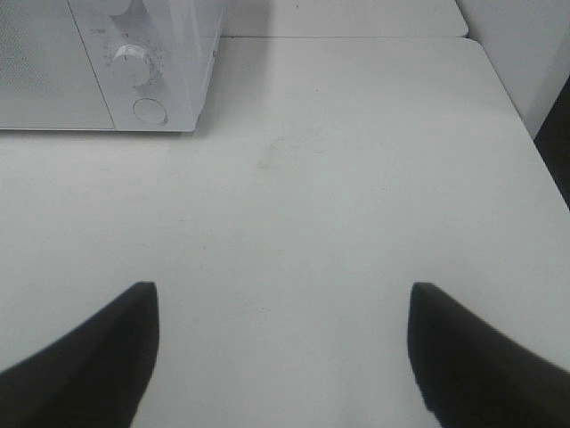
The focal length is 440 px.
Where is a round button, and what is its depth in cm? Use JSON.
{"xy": [149, 111], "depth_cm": 49.7}
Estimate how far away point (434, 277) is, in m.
0.40
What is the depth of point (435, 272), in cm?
40.4
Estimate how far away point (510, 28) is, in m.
0.58
